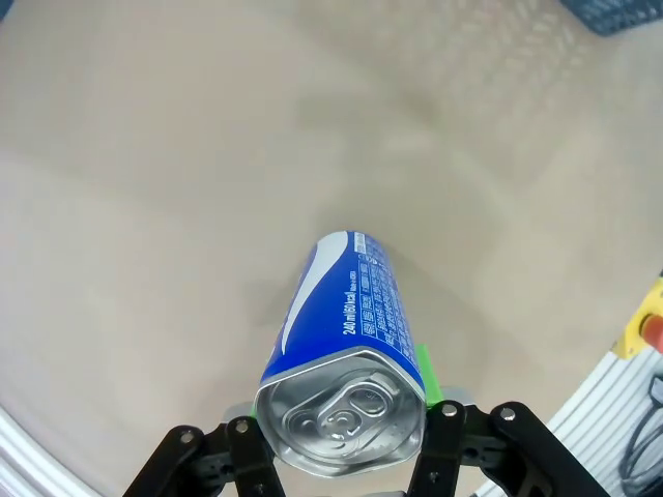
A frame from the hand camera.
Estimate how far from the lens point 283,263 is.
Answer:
about 22.8 centimetres
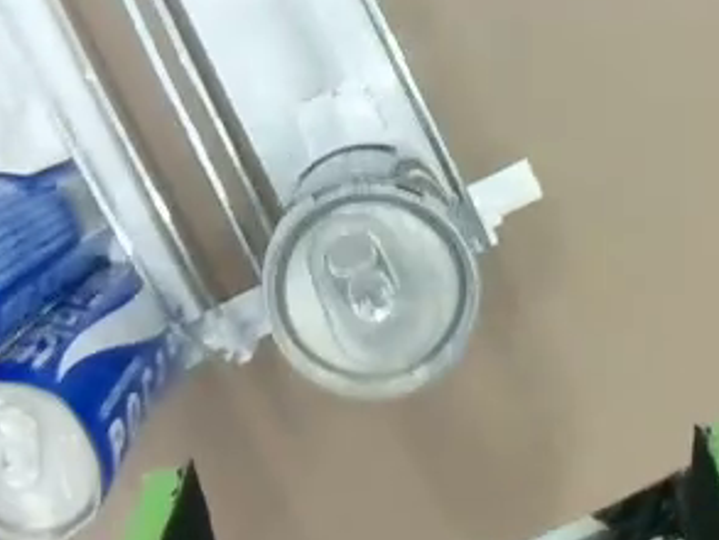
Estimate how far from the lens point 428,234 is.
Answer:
about 21.8 centimetres
